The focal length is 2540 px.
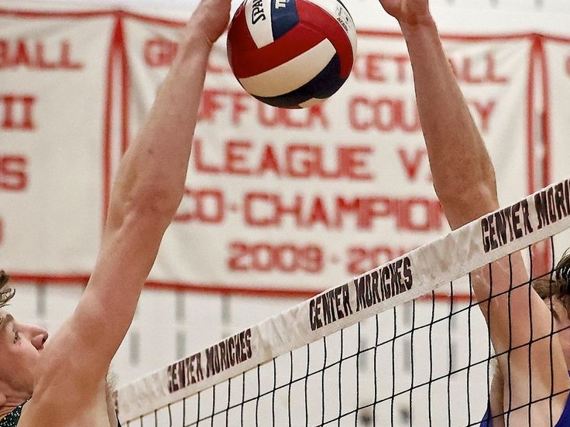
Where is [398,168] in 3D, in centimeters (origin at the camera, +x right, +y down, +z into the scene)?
(85, -34, 1892)

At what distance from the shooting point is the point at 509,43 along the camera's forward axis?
19416 mm

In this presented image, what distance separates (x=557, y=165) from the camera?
63.0ft

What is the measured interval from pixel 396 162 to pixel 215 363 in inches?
398

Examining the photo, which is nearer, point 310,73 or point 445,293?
point 310,73

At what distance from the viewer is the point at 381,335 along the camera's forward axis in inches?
714

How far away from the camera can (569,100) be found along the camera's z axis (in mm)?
19410

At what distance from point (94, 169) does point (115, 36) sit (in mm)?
1025

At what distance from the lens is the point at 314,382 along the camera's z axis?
57.7ft

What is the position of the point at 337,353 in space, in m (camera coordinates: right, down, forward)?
(0.37, 0.99, 17.96)

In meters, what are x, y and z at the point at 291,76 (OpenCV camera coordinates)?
(0.02, -0.40, 7.46)

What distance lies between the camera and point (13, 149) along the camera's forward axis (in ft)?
59.7

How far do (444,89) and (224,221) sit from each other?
1160cm

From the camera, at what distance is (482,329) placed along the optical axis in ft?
61.5

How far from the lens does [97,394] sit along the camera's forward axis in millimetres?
5466

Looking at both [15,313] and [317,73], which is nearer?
[317,73]

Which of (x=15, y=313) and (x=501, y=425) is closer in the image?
(x=501, y=425)

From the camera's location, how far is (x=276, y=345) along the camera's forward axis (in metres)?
8.31

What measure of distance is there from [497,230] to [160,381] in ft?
10.1

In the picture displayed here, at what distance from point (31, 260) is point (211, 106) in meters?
1.84

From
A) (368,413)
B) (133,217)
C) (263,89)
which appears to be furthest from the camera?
(368,413)

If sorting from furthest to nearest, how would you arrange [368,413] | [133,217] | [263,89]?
1. [368,413]
2. [263,89]
3. [133,217]

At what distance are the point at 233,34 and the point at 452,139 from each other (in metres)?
1.06
